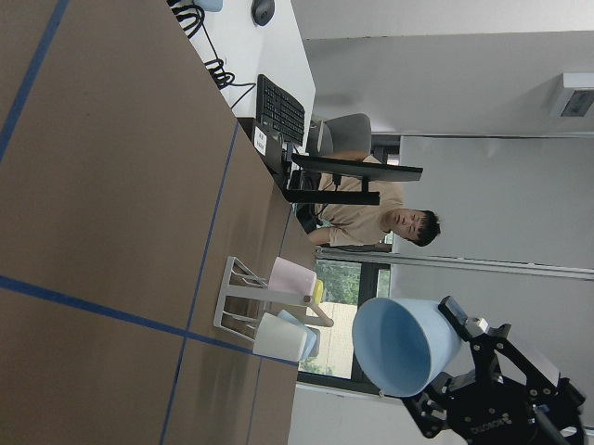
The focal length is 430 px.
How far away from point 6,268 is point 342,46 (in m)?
2.240

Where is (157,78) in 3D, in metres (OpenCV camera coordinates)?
(-0.184, -0.192, 0.565)

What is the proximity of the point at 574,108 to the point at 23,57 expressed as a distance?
2702 mm

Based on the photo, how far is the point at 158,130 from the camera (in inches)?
22.68

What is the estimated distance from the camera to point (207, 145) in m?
0.710

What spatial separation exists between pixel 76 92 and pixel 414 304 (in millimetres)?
400

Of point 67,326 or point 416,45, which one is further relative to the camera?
point 416,45

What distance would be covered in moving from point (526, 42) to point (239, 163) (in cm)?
190.5

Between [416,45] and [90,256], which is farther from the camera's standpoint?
[416,45]

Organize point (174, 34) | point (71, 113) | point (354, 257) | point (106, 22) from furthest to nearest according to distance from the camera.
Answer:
point (354, 257) → point (174, 34) → point (106, 22) → point (71, 113)

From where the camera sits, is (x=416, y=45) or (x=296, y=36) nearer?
(x=296, y=36)

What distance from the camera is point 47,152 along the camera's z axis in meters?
0.407

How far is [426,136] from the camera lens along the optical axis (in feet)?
9.844

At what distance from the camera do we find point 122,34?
49.5 centimetres

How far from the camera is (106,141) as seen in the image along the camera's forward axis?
1.585 ft

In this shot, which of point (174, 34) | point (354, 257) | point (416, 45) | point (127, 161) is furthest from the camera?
point (416, 45)

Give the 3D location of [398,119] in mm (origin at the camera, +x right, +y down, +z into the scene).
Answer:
(676, -709, 2888)

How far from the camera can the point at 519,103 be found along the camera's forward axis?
99.57 inches

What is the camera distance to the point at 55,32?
0.406 m

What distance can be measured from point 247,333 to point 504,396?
0.609 meters

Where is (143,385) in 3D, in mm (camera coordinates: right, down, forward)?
(-209, 217, 584)

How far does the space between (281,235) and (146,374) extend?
0.602 metres

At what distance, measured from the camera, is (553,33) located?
2011 mm
